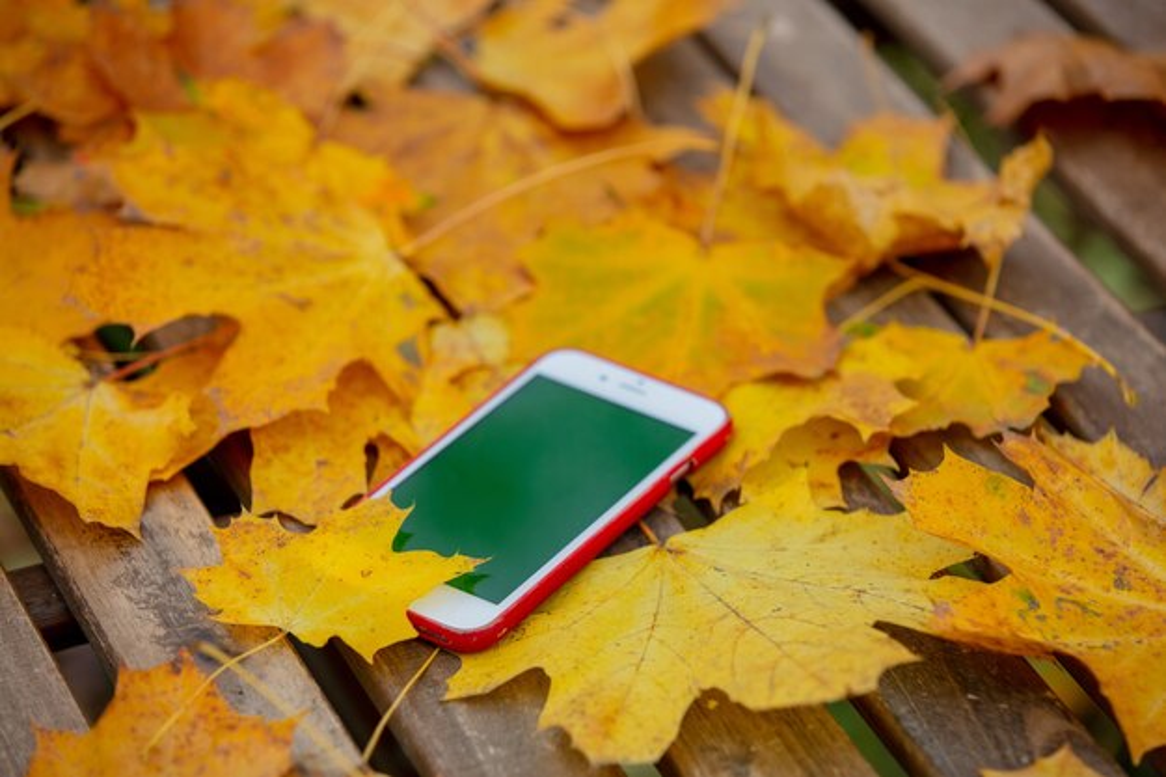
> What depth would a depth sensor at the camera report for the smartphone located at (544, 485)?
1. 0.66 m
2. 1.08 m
1
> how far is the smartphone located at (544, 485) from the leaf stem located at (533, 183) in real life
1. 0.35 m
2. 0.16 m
2
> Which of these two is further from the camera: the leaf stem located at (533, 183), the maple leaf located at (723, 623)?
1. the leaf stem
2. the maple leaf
1
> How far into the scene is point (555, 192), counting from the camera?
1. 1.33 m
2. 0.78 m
2
